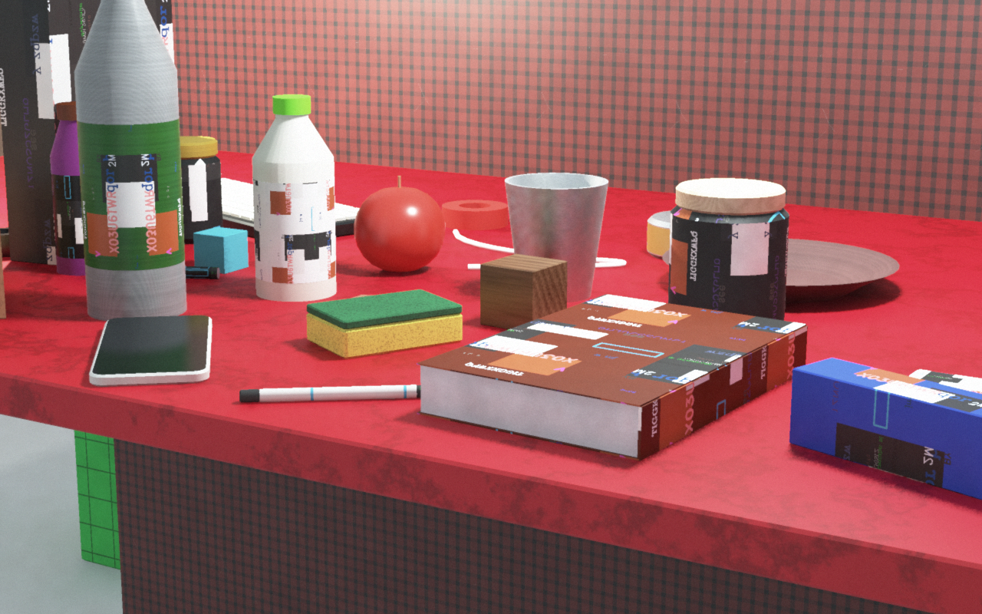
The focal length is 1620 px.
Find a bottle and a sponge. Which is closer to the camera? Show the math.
Bottle: pixel (294, 207), depth ≈ 128.3 cm
Sponge: pixel (383, 323), depth ≈ 114.0 cm
Compare the depths: 114.0 < 128.3
Closer to the camera: sponge
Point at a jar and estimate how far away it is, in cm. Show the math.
Location: (729, 247)
Edge pixels: (670, 245), (787, 250)
Span in the image = sqrt((787 - 670)^2 + (250 - 245)^2) = 117 px
Physical span ≈ 8.6 cm
Distance = focal length * physical span / span in the image = 1620 * 8.6 / 117 = 119.1 cm
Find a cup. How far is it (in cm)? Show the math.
Location: (559, 222)
Edge pixels: (511, 228), (598, 242)
Span in the image = sqrt((598 - 511)^2 + (242 - 228)^2) = 88 px
Physical span ≈ 7.0 cm
Distance = focal length * physical span / span in the image = 1620 * 7.0 / 88 = 128.9 cm
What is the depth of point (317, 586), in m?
2.209
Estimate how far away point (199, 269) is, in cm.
137.6
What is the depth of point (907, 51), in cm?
165.9
